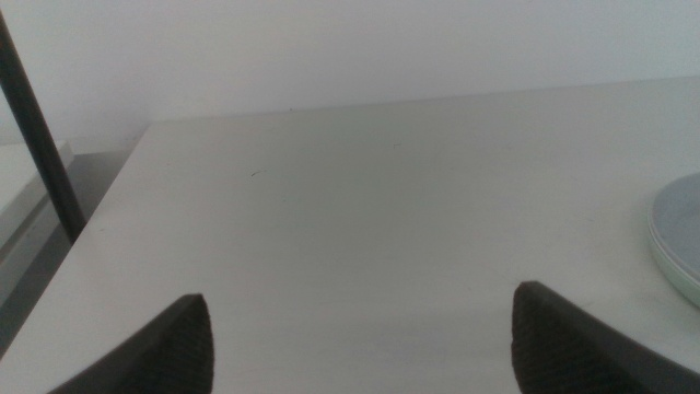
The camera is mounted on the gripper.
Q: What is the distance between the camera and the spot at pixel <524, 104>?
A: 603 mm
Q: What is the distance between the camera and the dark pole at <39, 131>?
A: 385 mm
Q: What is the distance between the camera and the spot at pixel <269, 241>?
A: 400 mm
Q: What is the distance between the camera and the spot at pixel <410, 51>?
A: 596 mm
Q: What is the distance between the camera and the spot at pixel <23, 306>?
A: 473 mm
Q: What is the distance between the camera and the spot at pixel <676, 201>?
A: 386 mm
